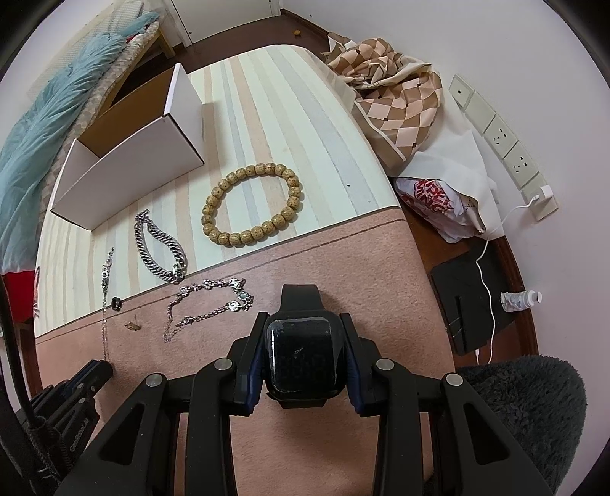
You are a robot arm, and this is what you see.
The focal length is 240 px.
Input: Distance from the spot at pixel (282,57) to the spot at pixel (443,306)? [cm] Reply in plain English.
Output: The spot at pixel (282,57) lies at a distance from the spot at pixel (443,306) of about 63.8 cm.
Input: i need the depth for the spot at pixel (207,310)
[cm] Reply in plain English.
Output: From where the picture was taken, the spot at pixel (207,310) is about 15.9 cm away.
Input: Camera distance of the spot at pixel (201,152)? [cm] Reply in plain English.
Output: The scene depth at the spot at pixel (201,152) is 19.3 cm.
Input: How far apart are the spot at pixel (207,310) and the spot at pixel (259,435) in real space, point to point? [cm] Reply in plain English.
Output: The estimated distance from the spot at pixel (259,435) to the spot at pixel (207,310) is 10.0 cm.
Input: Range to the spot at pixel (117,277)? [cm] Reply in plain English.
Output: Looking through the camera, the spot at pixel (117,277) is about 17.7 cm away.
